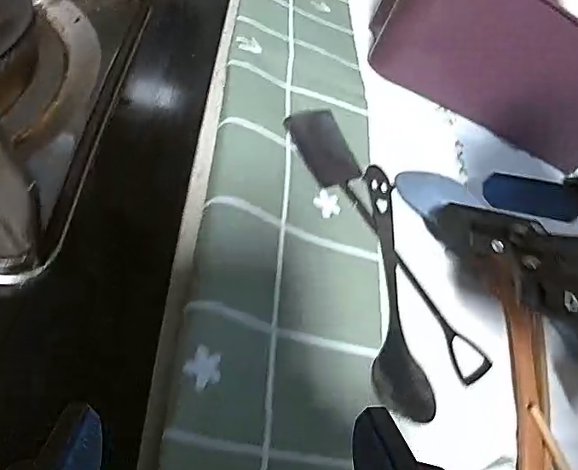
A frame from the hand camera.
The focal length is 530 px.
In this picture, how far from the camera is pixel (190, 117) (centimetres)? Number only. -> 23.8
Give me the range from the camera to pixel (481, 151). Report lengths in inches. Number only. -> 12.6
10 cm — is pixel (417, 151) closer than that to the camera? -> no
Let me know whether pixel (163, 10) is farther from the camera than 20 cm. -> yes
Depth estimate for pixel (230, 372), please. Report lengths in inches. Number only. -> 6.9
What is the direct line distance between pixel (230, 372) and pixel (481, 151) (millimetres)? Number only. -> 228
